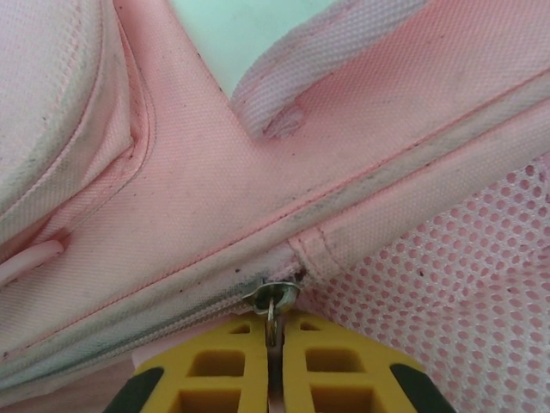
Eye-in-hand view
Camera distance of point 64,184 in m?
0.092 m.
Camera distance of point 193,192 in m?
0.091 m.
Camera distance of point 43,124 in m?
0.086 m.
